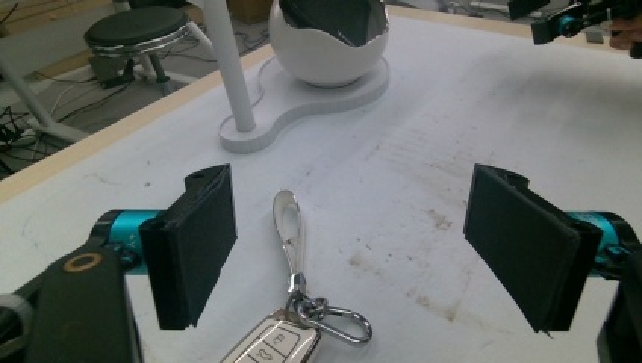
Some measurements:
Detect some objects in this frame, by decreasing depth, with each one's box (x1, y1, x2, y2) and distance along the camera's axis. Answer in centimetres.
1. black round stool: [85, 6, 189, 94]; 96.5 cm
2. white curved stand: [220, 59, 389, 154]; 37.2 cm
3. silver metal keychain: [223, 191, 372, 363]; 18.5 cm
4. car key fob: [221, 309, 321, 363]; 18.3 cm

